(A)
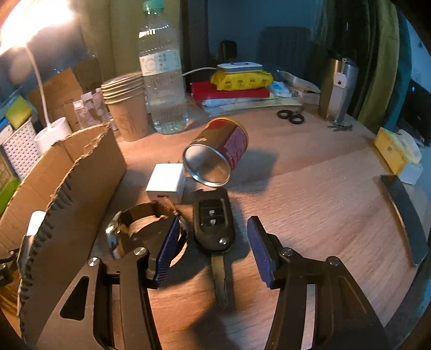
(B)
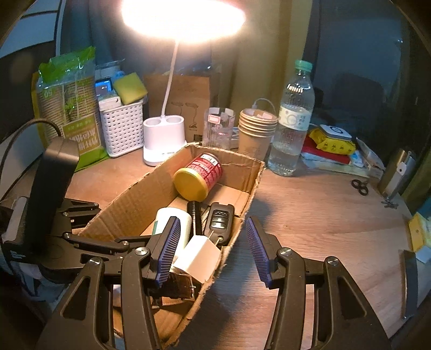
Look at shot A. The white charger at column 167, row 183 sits 16.2 centimetres from the camera.
